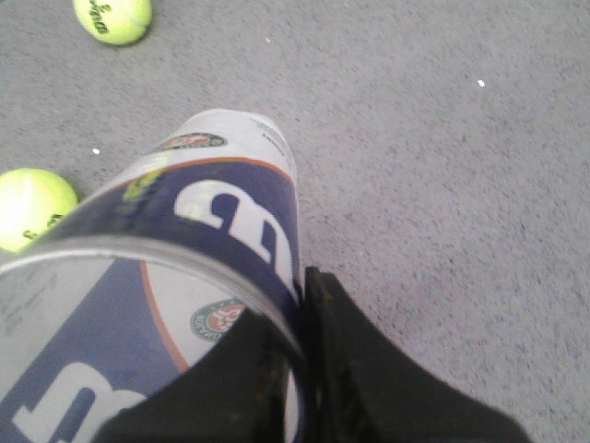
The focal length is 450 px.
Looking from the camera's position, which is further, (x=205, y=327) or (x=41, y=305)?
(x=205, y=327)

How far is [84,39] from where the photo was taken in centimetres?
47.1

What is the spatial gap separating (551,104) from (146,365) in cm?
42.2

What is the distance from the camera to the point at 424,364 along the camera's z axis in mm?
344

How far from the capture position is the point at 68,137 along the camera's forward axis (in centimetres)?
42.7

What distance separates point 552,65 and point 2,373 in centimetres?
48.7

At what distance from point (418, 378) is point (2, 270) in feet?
0.268

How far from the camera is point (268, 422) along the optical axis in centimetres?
6.5

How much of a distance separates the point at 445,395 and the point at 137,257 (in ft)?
0.197

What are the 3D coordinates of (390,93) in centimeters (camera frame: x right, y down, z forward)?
(9.1, -10.3, 43.4)

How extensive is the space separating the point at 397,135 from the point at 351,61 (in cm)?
9.3

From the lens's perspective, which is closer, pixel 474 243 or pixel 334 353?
pixel 334 353

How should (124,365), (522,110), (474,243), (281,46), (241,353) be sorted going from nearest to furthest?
(241,353), (124,365), (474,243), (522,110), (281,46)

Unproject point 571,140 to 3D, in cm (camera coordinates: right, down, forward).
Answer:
(24.7, -5.4, 40.8)

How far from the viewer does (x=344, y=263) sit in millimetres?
376

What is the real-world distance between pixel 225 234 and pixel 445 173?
0.334 meters

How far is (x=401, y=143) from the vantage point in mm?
414

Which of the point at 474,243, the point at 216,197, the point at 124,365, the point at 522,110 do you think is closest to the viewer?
the point at 216,197

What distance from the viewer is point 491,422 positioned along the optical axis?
0.193 ft

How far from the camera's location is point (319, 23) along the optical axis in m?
0.470

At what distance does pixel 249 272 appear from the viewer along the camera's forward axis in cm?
9.8

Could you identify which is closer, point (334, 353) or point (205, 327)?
point (334, 353)

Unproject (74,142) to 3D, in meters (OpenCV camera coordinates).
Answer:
(-0.207, -0.054, 0.425)
